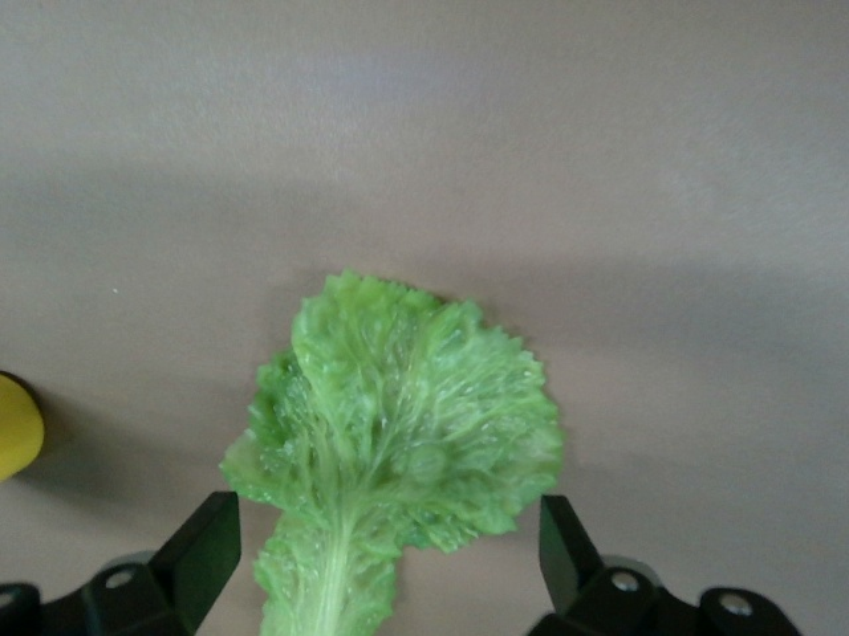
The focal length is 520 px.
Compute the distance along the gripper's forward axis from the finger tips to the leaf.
2.5 cm
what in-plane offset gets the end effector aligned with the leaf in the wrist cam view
0.1 cm to the right, 2.0 cm up
